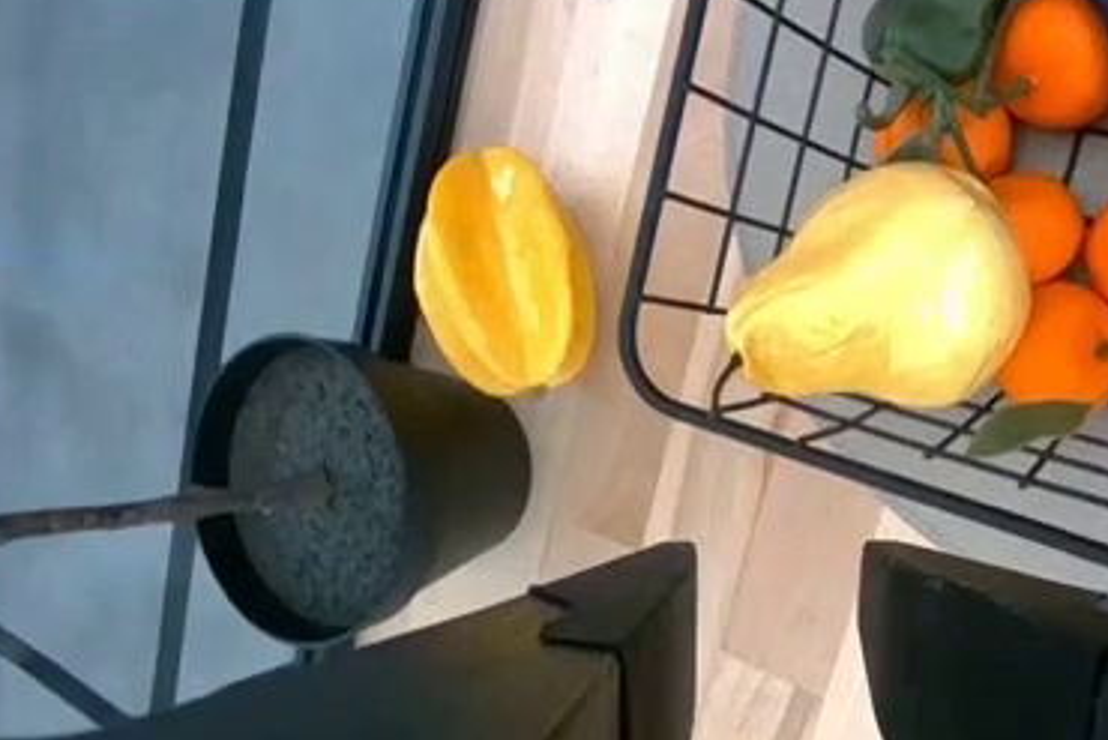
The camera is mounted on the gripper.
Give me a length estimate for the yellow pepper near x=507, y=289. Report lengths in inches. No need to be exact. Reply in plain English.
From one end to the other, the yellow pepper near x=507, y=289 is roughly 4 inches.

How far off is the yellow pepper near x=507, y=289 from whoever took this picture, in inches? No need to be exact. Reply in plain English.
In camera coordinates, the yellow pepper near x=507, y=289 has a depth of 16 inches.

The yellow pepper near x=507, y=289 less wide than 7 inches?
Yes.

